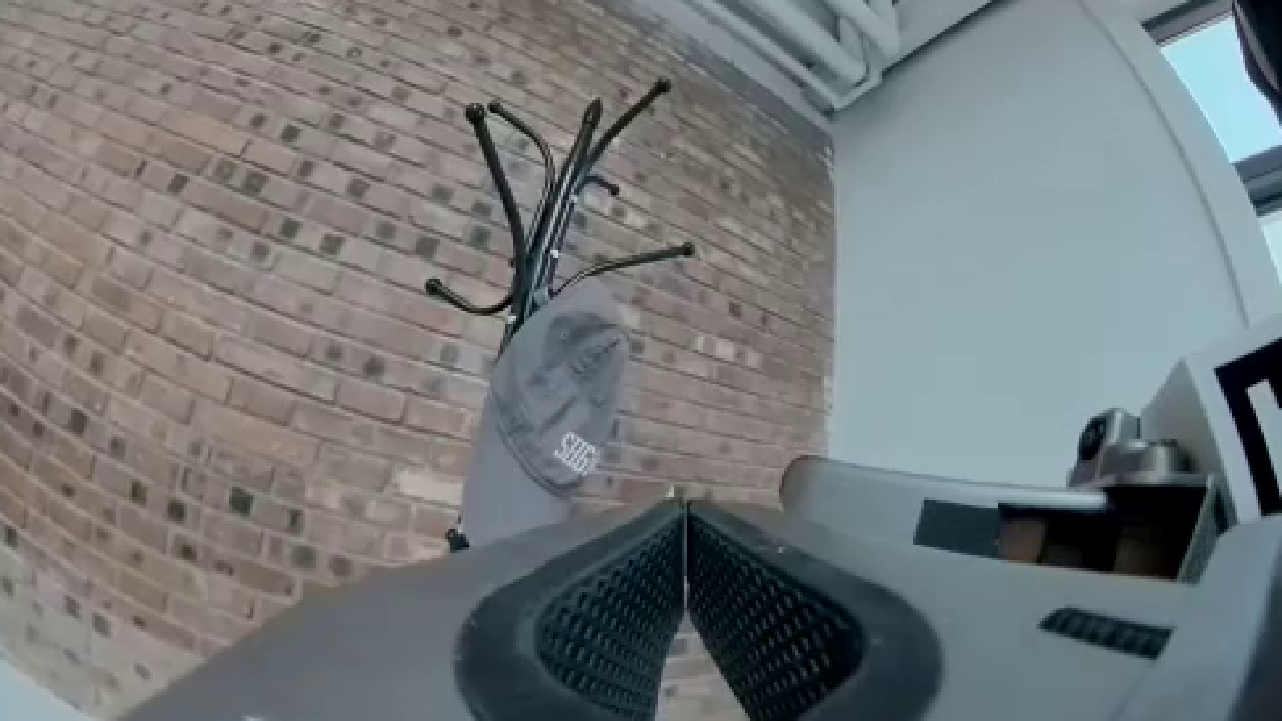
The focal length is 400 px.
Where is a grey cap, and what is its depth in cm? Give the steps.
Location: (551, 409)
Edges: (488, 401), (608, 431)
Apparent span = √((608 − 488)² + (431 − 401)²) = 124 px
Actual span ≈ 10.6 cm
Distance = focal length × actual span / apparent span = 400 × 10.6 / 124 = 34.2 cm
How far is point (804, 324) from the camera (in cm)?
119.7
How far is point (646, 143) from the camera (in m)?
1.02
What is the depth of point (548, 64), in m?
0.91
